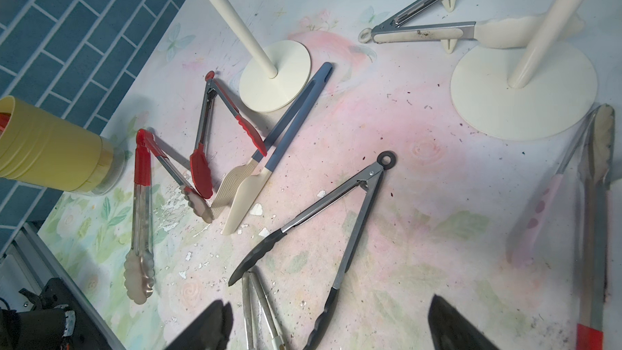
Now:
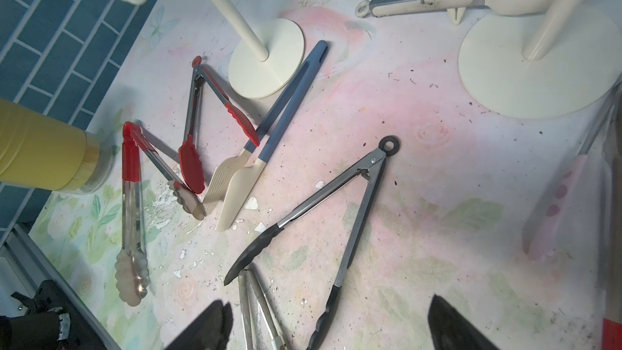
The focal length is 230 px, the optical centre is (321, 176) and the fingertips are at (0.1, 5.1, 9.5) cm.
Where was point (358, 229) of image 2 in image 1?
[356, 236]
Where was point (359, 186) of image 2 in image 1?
[357, 196]
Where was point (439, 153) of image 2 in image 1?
[432, 168]
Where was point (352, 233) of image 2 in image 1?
[350, 239]
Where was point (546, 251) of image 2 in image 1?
[525, 260]
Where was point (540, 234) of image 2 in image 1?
[522, 244]
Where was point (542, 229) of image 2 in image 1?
[523, 240]
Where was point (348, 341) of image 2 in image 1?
[344, 342]
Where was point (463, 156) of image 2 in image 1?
[454, 171]
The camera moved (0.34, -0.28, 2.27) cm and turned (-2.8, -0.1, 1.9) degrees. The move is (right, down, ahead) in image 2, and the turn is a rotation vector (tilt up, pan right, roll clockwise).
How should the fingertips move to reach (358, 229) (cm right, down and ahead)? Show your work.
Match in image 1: (356, 236)
Lens distortion: small
With the camera's turn undone = (356, 236) rotated by (2.8, 0.1, -1.9) degrees = (358, 223)
Parallax in y = 223 - 229 = -6 px, too small to triangulate
Depth by eye ≈ 25.3 cm
Right of the camera ≈ 4.1 cm
Down from the camera ≈ 5.4 cm
Offset = (right, down, depth) - fingertips = (4.1, 5.4, 25.3) - (0.1, 5.1, 9.5) = (4.0, 0.3, 15.8) cm
Is that point where the fingertips would close? no
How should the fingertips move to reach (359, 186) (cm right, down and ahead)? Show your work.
Match in image 1: (357, 196)
Lens distortion: small
With the camera's turn undone = (357, 196) rotated by (2.8, 0.1, -1.9) degrees = (358, 184)
Parallax in y = 184 - 186 = -2 px, too small to triangulate
Depth by eye ≈ 27.8 cm
Right of the camera = (x - centre x) · depth / focal length = (359 - 321) · 27.8 / 230 = 4.6 cm
Down from the camera = (y - centre y) · depth / focal length = (186 - 176) · 27.8 / 230 = 1.2 cm
Offset = (right, down, depth) - fingertips = (4.6, 1.2, 27.8) - (0.1, 5.1, 9.5) = (4.5, -3.9, 18.3) cm
Is that point where the fingertips would close? no
